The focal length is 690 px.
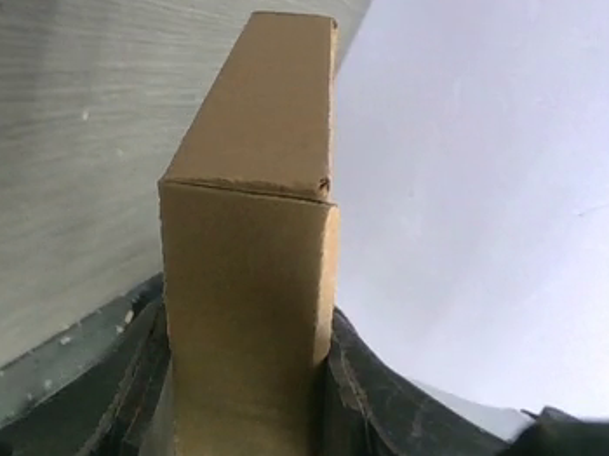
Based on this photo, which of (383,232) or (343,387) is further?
(383,232)

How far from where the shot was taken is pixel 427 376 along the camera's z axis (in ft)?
2.709

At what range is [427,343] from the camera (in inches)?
32.40

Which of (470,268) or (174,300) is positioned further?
(470,268)

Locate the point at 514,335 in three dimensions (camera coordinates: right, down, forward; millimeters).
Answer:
(239, 123, 800)

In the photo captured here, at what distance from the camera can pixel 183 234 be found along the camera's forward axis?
105 mm

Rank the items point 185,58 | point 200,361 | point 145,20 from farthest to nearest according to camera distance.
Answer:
point 185,58 > point 145,20 > point 200,361

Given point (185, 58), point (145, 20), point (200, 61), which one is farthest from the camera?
point (200, 61)

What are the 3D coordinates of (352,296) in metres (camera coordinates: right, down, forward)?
(0.056, 0.083, 0.833)

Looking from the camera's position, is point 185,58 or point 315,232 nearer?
point 315,232

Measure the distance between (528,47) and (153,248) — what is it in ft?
1.593

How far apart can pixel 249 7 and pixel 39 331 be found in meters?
0.209

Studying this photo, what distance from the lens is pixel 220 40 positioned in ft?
1.203

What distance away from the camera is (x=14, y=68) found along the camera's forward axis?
0.682ft

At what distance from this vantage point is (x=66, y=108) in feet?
0.818

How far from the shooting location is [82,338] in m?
0.393

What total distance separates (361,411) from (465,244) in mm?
724

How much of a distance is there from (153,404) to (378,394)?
3.0 centimetres

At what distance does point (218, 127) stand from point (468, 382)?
2.497 ft

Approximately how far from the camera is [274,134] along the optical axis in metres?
0.118

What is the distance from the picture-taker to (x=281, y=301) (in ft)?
0.362

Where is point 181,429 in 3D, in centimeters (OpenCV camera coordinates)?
(-2.3, 3.8, 12.7)

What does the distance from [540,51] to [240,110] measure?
674 mm
